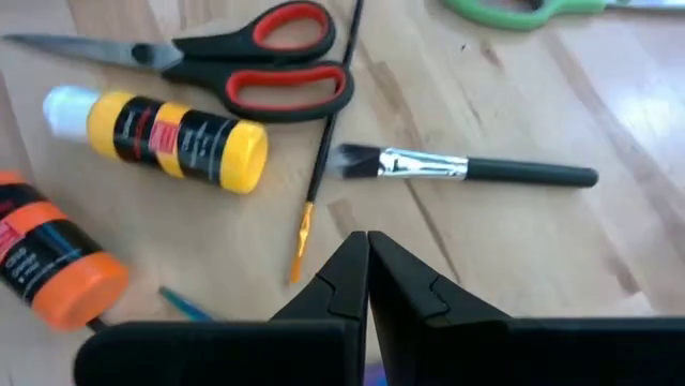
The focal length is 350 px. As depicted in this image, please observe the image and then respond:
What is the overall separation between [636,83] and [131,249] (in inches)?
11.76

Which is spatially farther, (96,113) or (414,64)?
(414,64)

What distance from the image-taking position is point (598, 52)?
0.21 metres

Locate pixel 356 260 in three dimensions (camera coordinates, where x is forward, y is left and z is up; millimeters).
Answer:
(86, -4, -17)

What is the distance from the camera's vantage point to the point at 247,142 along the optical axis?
0.16m

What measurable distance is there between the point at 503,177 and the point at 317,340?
175 mm

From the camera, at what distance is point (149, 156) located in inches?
6.23

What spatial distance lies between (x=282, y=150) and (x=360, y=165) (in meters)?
0.04

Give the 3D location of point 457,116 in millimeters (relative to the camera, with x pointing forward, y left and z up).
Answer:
(198, -65, 42)

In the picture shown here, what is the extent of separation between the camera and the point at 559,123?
0.20 meters

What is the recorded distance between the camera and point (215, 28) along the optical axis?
20.2 centimetres

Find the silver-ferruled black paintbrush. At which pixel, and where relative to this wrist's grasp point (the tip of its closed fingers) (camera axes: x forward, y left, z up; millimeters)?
(465, 167), offset (74, -54, 31)

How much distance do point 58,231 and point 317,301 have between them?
0.474ft

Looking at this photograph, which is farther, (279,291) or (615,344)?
(279,291)

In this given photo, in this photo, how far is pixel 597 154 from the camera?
197mm

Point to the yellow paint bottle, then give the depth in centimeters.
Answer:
[176,136], 15.5 centimeters

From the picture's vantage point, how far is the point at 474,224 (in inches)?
7.28

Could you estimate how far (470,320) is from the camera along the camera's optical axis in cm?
5.9
